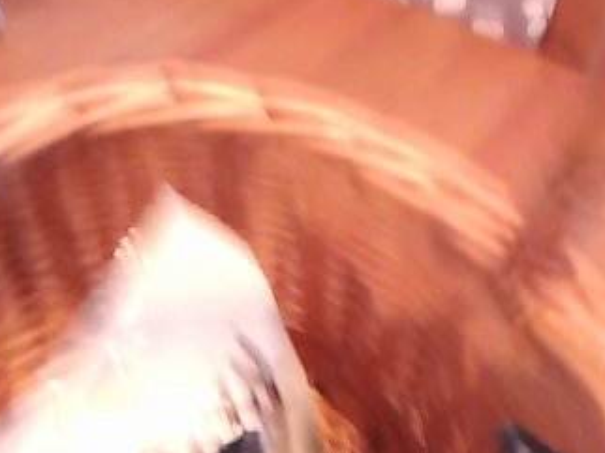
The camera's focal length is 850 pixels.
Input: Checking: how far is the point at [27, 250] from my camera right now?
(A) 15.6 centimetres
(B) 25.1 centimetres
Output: B
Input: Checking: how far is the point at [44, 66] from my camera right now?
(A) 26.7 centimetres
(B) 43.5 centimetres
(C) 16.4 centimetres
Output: B
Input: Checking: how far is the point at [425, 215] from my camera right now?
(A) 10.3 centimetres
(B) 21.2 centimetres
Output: B
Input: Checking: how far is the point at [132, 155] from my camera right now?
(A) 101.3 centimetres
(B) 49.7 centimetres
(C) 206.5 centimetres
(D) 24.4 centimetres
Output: D
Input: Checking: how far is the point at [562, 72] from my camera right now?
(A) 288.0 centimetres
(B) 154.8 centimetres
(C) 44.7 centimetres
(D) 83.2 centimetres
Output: C
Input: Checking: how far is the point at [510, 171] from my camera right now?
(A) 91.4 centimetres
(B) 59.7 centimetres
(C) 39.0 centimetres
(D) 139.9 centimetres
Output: C
